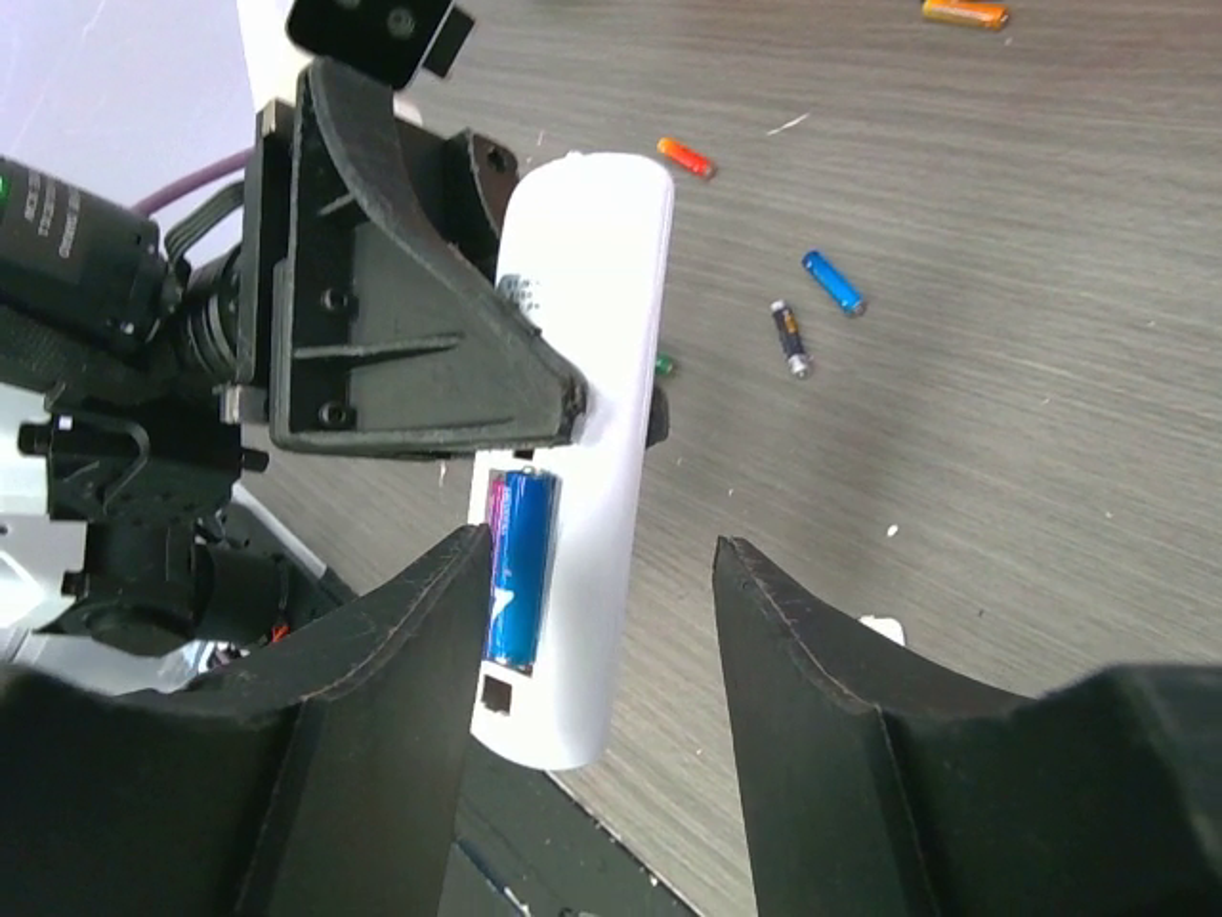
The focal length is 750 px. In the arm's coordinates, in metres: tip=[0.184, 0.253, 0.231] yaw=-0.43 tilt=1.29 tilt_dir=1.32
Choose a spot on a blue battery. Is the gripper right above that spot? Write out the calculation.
Blue battery: at (520, 495)
Going straight down, the gripper lands at: (866, 652)
Offset right in the picture ≈ -0.020 m
Offset up in the picture ≈ 0.014 m
Picture right, in the arm's axes = (cos(yaw), sin(yaw)) = (cos(-0.43), sin(-0.43)) = (0.909, -0.417)
Picture up, in the arm's axes = (-sin(yaw), cos(yaw)) = (0.417, 0.909)
Move = offset right · picture right + offset up · picture up = -0.020 · (0.909, -0.417) + 0.014 · (0.417, 0.909) = (-0.012, 0.021) m
Goal = tip + move = (0.184, 0.253) + (-0.012, 0.021) = (0.172, 0.274) m
Length of the move = √((-0.012)² + 0.021²) = 0.024 m
Lined up (within 0.02 m)? 0.024 ≥ 0.02, so no
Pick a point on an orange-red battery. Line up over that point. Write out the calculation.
Orange-red battery: at (680, 153)
Going straight down, the gripper lands at: (866, 652)
Offset right in the picture ≈ -0.069 m
Offset up in the picture ≈ 0.287 m
Picture right, in the arm's axes = (cos(yaw), sin(yaw)) = (cos(-0.43), sin(-0.43)) = (0.909, -0.417)
Picture up, in the arm's axes = (-sin(yaw), cos(yaw)) = (0.417, 0.909)
Move = offset right · picture right + offset up · picture up = -0.069 · (0.909, -0.417) + 0.287 · (0.417, 0.909) = (0.057, 0.290) m
Goal = tip + move = (0.184, 0.253) + (0.057, 0.290) = (0.241, 0.543) m
Length of the move = √(0.057² + 0.290²) = 0.296 m
Already lined up (within 0.02 m)? 0.296 ≥ 0.02, so no
